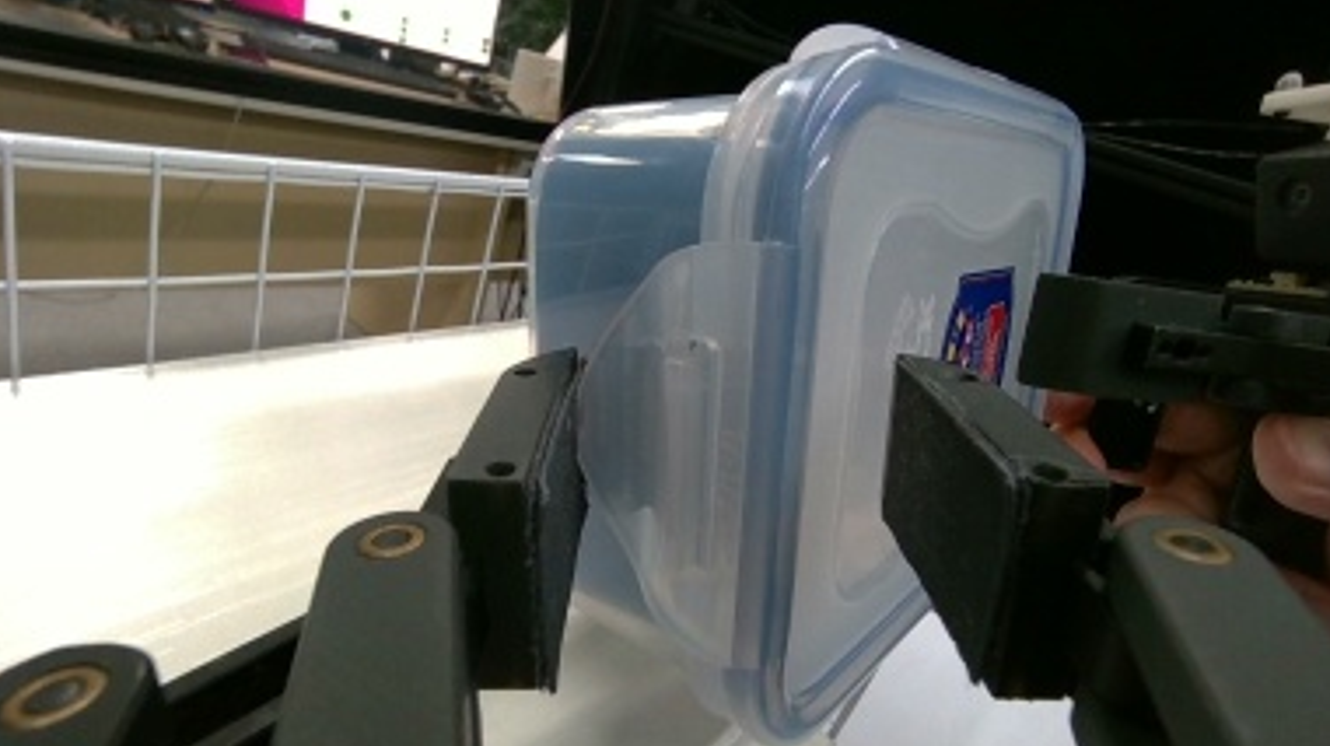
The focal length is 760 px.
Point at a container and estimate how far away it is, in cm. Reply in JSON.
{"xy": [803, 229], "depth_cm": 9.1}
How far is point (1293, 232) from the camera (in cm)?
19.4
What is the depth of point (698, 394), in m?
0.099
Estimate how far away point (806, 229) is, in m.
0.091
